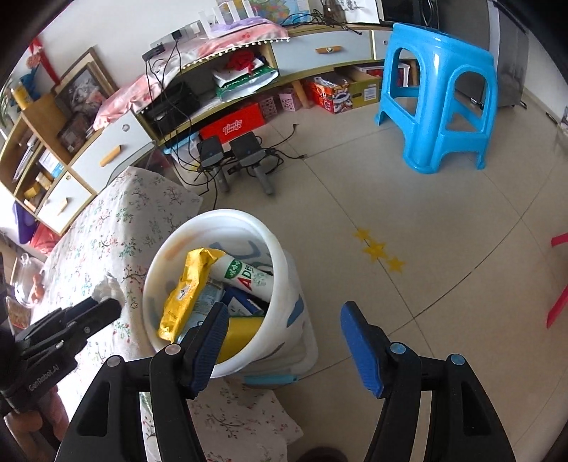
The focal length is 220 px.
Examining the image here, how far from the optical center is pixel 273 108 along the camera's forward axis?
2.826 feet

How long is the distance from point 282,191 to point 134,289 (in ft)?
1.712

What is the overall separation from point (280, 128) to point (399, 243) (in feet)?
2.222

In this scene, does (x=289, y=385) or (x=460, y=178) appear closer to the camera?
(x=289, y=385)

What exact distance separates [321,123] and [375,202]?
0.461 meters

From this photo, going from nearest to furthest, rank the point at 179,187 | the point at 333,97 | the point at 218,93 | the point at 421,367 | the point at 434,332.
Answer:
1. the point at 421,367
2. the point at 434,332
3. the point at 179,187
4. the point at 218,93
5. the point at 333,97

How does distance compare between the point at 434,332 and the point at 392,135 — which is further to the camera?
the point at 392,135

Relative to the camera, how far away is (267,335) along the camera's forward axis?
0.173 m

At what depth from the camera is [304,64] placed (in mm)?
637

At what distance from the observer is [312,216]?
23.29 inches

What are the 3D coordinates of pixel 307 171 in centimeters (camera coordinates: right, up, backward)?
(7.3, 25.5, -67.4)

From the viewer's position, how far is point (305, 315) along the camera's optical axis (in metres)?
0.341

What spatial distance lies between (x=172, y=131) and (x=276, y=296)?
0.817 metres

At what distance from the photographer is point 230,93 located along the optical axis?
2.086 ft

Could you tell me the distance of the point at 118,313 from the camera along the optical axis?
13.5 cm

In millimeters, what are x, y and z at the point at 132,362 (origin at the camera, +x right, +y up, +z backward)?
(-61, -45, -63)

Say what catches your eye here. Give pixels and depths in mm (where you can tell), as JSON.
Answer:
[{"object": "bin", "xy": [220, 215], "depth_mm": 248}, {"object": "white printed bottle", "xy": [245, 279], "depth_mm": 288}, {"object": "yellow wrapper", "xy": [187, 284], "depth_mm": 227}, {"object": "tissue", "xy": [106, 286]}]

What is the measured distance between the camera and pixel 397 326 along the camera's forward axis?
1.360 feet
